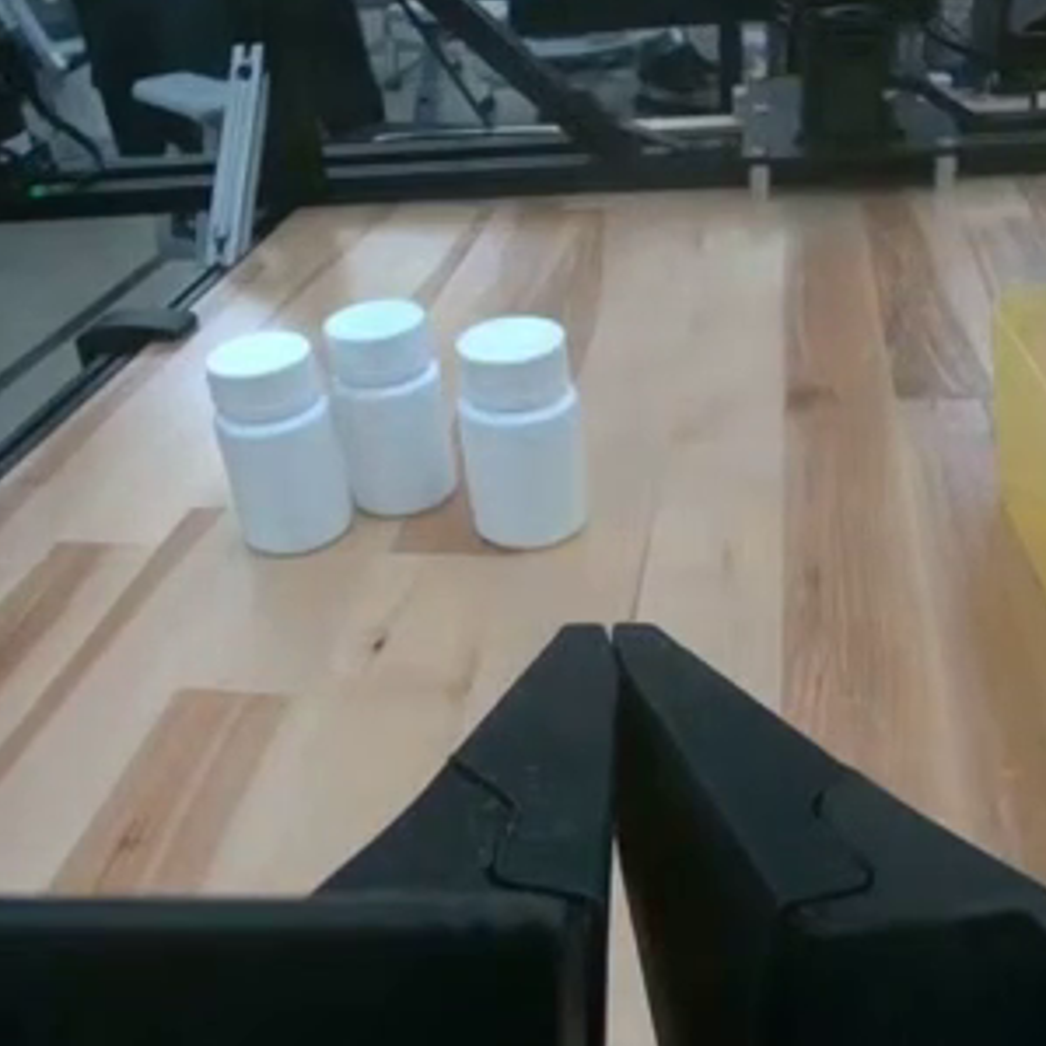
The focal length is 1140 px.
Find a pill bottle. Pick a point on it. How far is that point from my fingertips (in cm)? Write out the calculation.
Where the fingertips would meet: at (618, 665), depth ~ 10.9 cm
Pill bottle: at (393, 407), depth ~ 39.1 cm
Forward = object depth - fingertip depth = 39.1 - 10.9 = 28.2 cm
Right of the fingertips ~ -5.0 cm
Down from the fingertips ~ -4.1 cm
Total distance = sqrt(forward**2 + right**2 + down**2) = sqrt(28.2**2 + (-5.0)**2 + (-4.1)**2) = 28.9 cm
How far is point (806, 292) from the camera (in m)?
0.554
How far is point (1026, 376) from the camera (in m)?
0.331
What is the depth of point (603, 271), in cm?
60.7
